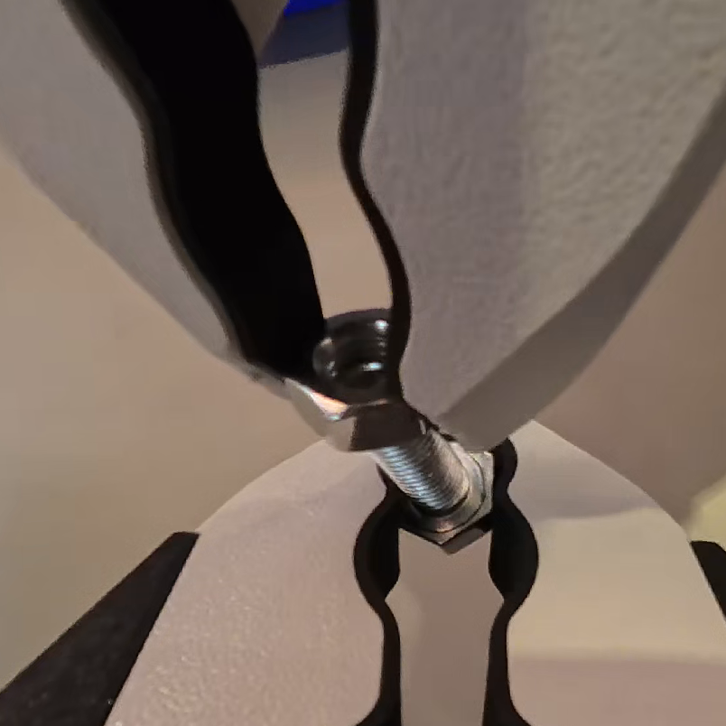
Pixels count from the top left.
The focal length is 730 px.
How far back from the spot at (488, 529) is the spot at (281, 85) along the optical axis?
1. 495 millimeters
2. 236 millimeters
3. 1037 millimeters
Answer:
2
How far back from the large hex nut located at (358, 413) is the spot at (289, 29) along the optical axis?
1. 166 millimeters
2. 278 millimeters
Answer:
2
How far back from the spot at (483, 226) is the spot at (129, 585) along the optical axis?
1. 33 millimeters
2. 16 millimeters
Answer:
1
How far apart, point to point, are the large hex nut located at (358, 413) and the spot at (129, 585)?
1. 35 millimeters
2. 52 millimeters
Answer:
1
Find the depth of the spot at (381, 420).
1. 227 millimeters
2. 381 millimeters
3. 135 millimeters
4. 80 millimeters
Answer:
4
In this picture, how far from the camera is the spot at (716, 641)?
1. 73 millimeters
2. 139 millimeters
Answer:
1
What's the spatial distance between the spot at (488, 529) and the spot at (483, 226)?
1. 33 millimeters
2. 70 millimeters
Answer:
2
